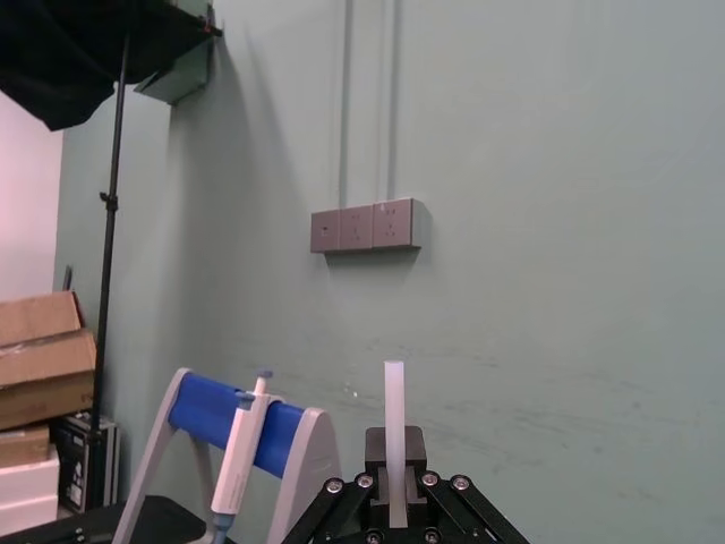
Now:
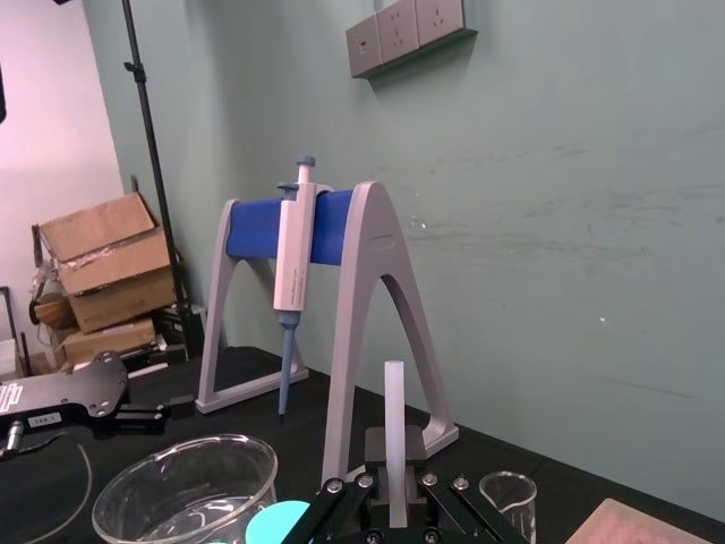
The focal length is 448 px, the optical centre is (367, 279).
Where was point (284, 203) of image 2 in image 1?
[239, 411]
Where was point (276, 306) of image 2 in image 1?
[215, 508]
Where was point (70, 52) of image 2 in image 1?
[38, 141]
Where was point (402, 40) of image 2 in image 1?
[359, 237]
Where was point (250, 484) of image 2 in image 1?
out of view
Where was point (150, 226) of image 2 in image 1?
[75, 326]
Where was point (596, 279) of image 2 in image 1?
[500, 479]
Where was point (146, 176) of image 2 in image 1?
[85, 271]
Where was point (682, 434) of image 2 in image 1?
out of view
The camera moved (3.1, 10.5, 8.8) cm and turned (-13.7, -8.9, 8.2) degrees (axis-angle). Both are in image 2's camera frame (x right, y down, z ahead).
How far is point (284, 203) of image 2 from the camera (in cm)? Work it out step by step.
Match in image 1: (239, 411)
Lens distortion: small
Without the rotation = (239, 411) rotated by (13.7, 8.9, -8.2) degrees = (327, 309)
Parallax in y = 309 - 203 = 106 px
Pixels from centre = 309 - 279 = 30 px
Depth = (focal length * move down - pixels from centre * move ahead) / parallax = (448 * 10.5 - 30 * 8.8) / 106 = (4704 - 264) / 106 = 4440 / 106 = 41.9 cm
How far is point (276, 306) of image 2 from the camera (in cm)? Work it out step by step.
Match in image 1: (215, 508)
Lens distortion: small
Without the rotation = (215, 508) rotated by (13.7, 8.9, -8.2) degrees = (322, 393)
Parallax in y = 393 - 306 = 87 px
Pixels from centre = 393 - 279 = 114 px
Depth = (focal length * move down - pixels from centre * move ahead) / parallax = (448 * 10.5 - 114 * 8.8) / 87 = (4704 - 1003.2) / 87 = 3700.8 / 87 = 42.5 cm
